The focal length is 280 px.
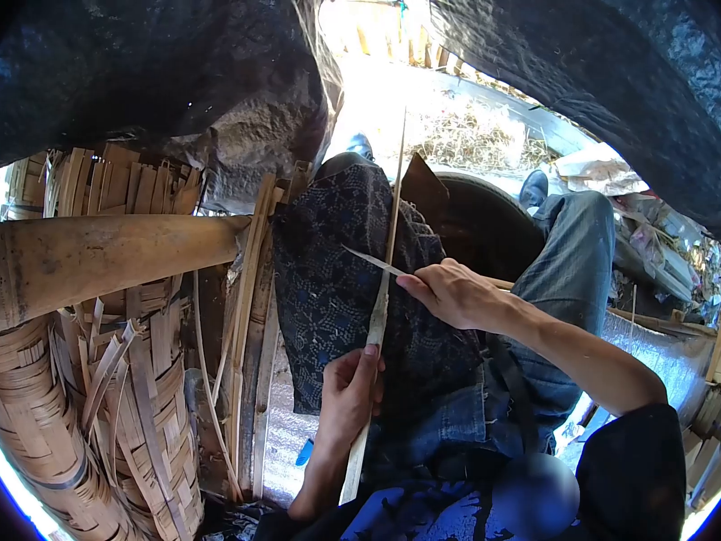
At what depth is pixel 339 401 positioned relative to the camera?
0.264 m

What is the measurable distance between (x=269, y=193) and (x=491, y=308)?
1.207ft

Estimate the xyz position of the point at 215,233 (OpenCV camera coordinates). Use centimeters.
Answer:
(-20.4, -4.9, 34.9)

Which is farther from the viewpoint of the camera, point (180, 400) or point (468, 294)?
point (180, 400)

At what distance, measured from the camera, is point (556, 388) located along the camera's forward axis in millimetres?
287

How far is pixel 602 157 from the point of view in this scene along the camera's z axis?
64.4cm

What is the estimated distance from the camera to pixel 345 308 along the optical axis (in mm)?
329

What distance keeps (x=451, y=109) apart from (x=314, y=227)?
0.866m

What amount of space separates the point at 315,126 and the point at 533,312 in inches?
19.87

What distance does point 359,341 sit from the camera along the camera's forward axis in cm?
32.2

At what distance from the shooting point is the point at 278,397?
0.508 meters

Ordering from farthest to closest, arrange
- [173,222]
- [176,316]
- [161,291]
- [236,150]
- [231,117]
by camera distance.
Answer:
[236,150], [231,117], [176,316], [161,291], [173,222]

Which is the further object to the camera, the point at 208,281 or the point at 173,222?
the point at 208,281

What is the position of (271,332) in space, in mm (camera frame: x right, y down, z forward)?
(-163, 114, 479)

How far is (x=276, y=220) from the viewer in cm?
37.8

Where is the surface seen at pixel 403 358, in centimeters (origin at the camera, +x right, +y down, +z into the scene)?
(5.0, 10.5, 31.3)

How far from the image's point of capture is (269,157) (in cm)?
60.9

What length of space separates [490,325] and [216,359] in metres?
0.559

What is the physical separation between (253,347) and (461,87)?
110.1cm

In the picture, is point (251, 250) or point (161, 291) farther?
point (251, 250)

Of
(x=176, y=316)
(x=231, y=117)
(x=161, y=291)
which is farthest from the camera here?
(x=231, y=117)

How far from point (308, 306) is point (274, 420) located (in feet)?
1.143

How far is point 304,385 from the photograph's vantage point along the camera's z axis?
0.353 metres
